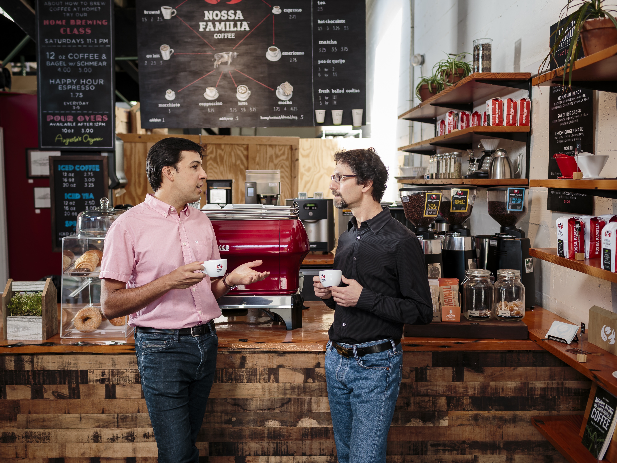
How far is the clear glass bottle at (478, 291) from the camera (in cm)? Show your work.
Edge pixels: (477, 268), (477, 320)
Actual size ~ 23.1 cm
Apparent size = 320 - 268 = 52 px
Focal length ~ 500 px
Depth = focal length * actual size / apparent size = 500 * 23.1 / 52 = 222.1 cm
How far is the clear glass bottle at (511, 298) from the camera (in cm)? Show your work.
Edge pixels: (509, 269), (509, 320)
Actual size ~ 22.7 cm
Apparent size = 320 - 269 = 51 px
Depth = focal length * actual size / apparent size = 500 * 22.7 / 51 = 222.5 cm
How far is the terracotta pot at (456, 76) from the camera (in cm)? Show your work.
Edge pixels: (444, 81), (464, 72)
Actual size ~ 14.3 cm
Apparent size = sqrt((464 - 444)**2 + (81 - 72)**2) = 22 px
Depth = focal length * actual size / apparent size = 500 * 14.3 / 22 = 325.0 cm
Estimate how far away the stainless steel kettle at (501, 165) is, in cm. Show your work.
Edge pixels: (501, 148), (501, 178)
Actual size ~ 16.3 cm
Apparent size = 178 - 148 = 30 px
Depth = focal length * actual size / apparent size = 500 * 16.3 / 30 = 271.7 cm
